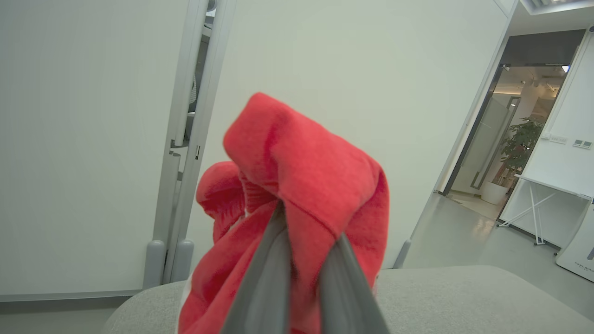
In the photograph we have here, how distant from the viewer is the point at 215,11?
1.568 feet

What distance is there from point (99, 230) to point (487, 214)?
442.1cm

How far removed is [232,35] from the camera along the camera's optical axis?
0.51 m

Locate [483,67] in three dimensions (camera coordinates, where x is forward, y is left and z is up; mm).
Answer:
(884, -750, 401)

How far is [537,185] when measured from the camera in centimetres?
267.8

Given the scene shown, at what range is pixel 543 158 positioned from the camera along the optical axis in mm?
2568

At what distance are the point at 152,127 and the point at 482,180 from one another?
4.99 m

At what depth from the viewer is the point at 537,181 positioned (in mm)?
2564

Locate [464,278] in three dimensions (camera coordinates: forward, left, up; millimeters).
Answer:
(561, -425, -281)

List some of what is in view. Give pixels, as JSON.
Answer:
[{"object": "red garment", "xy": [302, 158]}]

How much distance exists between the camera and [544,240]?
2.56 meters

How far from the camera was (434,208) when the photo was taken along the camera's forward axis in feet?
9.47

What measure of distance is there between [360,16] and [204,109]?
481mm

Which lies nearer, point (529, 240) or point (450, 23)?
point (450, 23)

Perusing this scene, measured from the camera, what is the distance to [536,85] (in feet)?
10.80

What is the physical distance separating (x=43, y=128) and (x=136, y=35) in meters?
0.26

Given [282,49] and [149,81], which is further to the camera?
[282,49]

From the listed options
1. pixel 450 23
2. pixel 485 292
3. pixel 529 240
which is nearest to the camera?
pixel 485 292
